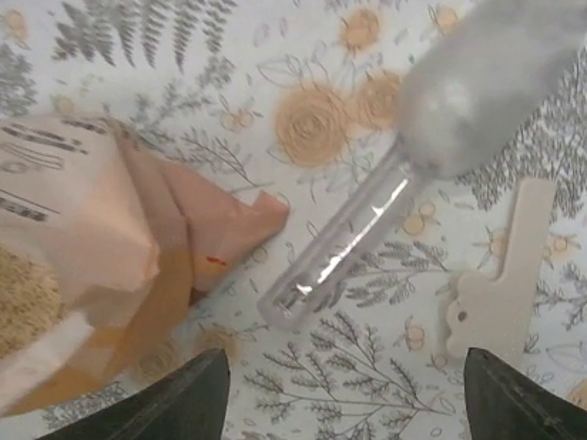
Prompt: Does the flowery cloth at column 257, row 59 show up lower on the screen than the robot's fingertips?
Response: no

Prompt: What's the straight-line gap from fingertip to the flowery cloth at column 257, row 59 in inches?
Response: 8.7 in

